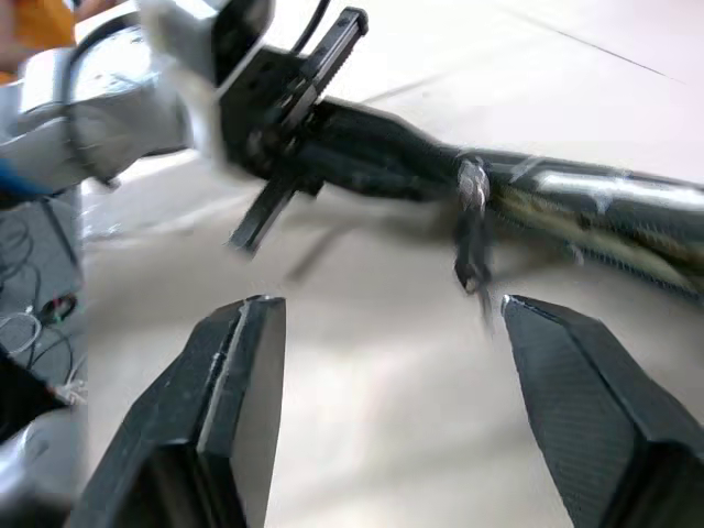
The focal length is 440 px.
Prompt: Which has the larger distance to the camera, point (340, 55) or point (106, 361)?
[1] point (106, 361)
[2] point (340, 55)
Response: 1

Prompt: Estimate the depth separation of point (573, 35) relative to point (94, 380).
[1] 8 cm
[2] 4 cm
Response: 1

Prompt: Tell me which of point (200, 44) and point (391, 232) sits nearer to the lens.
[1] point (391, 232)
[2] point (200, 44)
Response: 2

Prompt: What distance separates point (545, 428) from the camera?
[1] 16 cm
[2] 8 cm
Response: 2

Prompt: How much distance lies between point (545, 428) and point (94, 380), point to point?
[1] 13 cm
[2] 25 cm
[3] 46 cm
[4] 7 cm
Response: 2

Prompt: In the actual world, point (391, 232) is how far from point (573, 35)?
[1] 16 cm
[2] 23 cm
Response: 2

